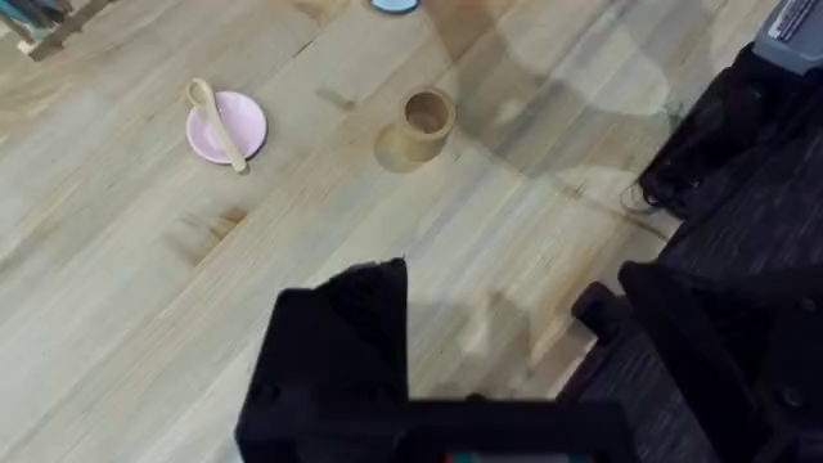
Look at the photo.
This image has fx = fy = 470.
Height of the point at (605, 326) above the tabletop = 2.1cm
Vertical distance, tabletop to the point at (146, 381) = 0.0cm
